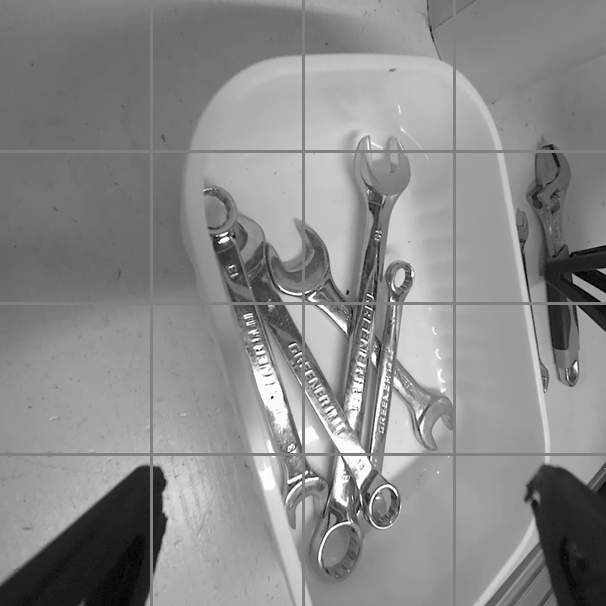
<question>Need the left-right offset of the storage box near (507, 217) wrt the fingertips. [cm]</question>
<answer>right: 8.7</answer>
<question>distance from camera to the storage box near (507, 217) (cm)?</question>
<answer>21.2</answer>
